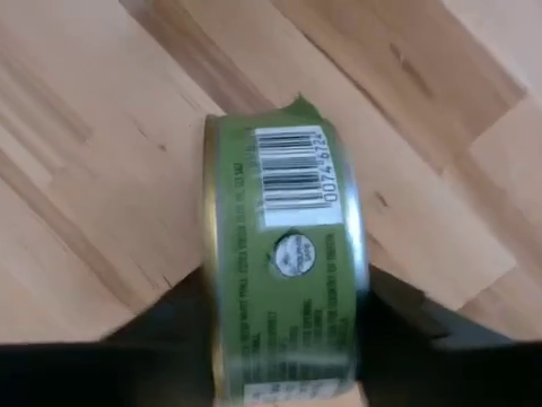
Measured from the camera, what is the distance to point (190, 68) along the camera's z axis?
153 millimetres

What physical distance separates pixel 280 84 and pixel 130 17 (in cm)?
7.1

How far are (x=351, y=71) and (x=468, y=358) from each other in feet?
0.400

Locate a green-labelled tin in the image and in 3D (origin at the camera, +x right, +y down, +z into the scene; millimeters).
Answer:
(285, 283), at (3, 17, 76)

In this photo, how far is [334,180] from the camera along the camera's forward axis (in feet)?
0.278

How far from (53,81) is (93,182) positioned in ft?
0.159

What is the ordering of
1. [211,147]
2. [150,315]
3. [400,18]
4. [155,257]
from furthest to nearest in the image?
[155,257] > [400,18] > [211,147] > [150,315]

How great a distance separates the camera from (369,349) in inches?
3.17

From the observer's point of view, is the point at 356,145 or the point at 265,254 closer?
the point at 265,254

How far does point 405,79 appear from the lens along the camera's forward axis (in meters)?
0.146

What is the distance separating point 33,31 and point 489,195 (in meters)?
0.207

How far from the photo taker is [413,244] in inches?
6.09

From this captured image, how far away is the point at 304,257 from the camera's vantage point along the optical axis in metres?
0.077

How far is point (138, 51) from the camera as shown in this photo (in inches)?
6.06

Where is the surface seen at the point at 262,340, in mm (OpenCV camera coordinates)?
(-2, 29, 77)

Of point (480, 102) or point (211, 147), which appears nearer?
point (211, 147)

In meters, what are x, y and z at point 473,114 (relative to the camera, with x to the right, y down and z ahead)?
(0.079, -0.035, 0.146)

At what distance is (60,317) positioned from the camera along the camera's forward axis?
6.89 inches
